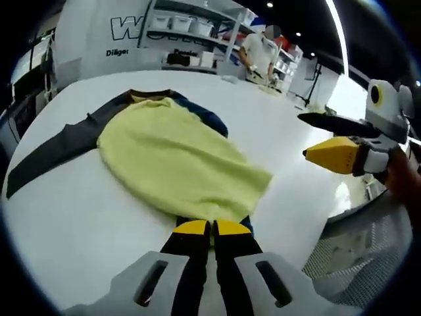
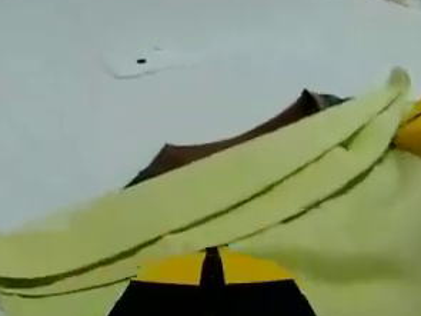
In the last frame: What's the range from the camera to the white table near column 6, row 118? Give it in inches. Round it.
8
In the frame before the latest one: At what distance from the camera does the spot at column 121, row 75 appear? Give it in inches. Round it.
23
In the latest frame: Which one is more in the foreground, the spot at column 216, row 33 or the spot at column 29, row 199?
spot at column 29, row 199
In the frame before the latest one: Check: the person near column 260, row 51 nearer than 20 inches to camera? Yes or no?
no
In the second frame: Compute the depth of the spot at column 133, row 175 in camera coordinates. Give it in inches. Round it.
7
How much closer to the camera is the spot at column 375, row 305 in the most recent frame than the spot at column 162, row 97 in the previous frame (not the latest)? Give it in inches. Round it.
10
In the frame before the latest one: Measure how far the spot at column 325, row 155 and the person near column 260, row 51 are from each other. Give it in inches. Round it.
66
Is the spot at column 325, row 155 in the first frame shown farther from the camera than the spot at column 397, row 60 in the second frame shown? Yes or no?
no
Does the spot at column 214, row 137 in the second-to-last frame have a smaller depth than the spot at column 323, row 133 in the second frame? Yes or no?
no
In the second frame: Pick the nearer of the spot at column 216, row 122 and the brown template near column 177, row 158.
brown template near column 177, row 158
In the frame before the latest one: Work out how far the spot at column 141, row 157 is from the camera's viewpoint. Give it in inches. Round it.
7
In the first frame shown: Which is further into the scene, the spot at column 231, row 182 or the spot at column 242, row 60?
spot at column 242, row 60
